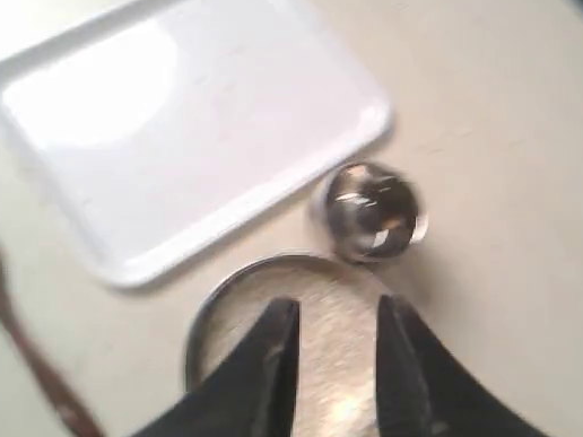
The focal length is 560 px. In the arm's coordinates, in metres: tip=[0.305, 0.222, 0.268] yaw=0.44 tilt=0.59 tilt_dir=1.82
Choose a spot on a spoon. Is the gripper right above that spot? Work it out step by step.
Spoon: at (76, 417)
Going straight down, the gripper lands at: (281, 320)
Gap right in the image ≈ -0.128 m
Gap up in the image ≈ -0.060 m
Image right, in the arm's axes = (cos(yaw), sin(yaw)) = (cos(0.44), sin(0.44)) = (0.905, 0.426)
Image up, in the arm's axes = (-sin(yaw), cos(yaw)) = (-0.426, 0.905)
Move = gap right · image right + gap up · image up = -0.128 · (0.905, 0.426) + (-0.060) · (-0.426, 0.905) = (-0.090, -0.109) m
Target = tip + move = (0.305, 0.222) + (-0.090, -0.109) = (0.215, 0.113) m
Length of the move = √((-0.090)² + (-0.109)²) = 0.141 m
Lined up (within 0.02 m)? 0.141 ≥ 0.02, so no
